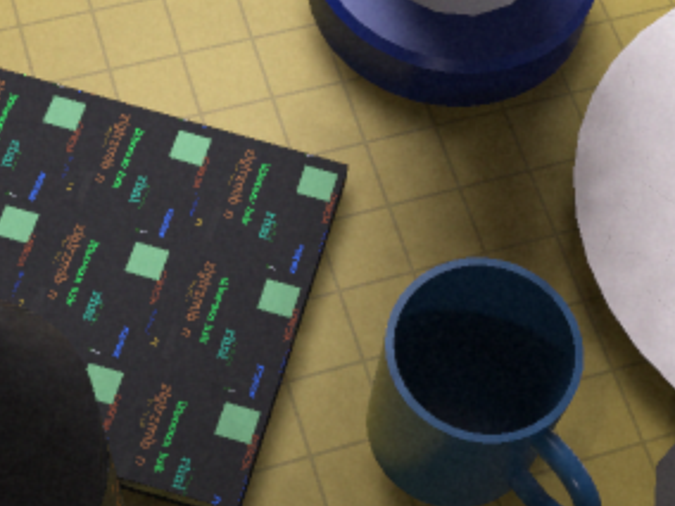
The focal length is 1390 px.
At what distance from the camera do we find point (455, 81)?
2.026 ft

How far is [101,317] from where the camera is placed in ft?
1.85

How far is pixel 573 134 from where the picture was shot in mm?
638

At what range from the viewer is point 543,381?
21.62 inches

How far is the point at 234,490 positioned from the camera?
0.54m
